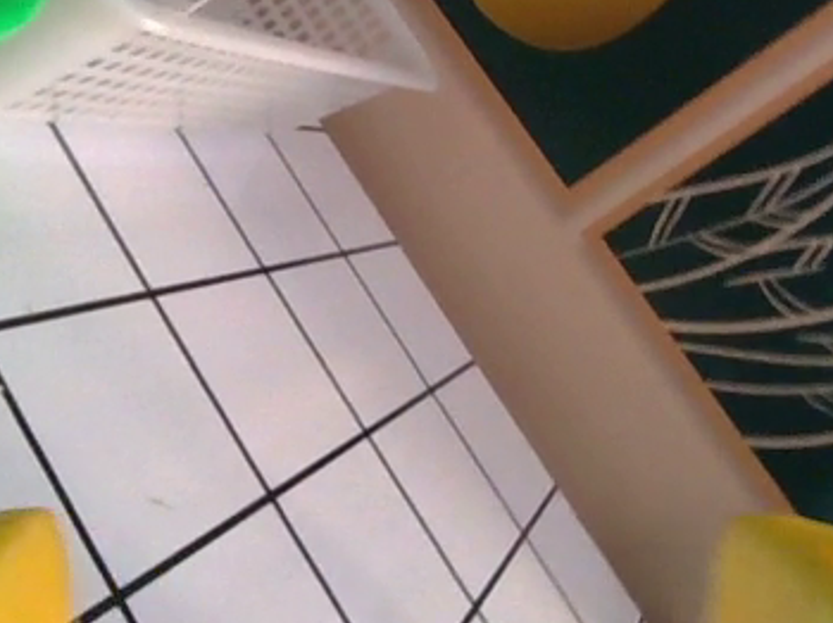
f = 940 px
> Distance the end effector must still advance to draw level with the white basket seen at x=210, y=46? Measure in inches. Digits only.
10.7
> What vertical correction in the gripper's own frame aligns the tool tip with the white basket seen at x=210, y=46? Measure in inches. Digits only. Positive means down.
1.0
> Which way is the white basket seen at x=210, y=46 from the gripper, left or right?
left
